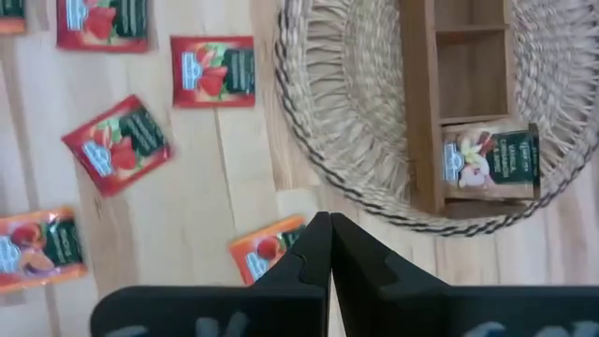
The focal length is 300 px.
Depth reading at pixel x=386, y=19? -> About 0.300 metres
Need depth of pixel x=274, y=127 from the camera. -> About 0.294 metres
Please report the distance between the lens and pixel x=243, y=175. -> About 0.293 metres
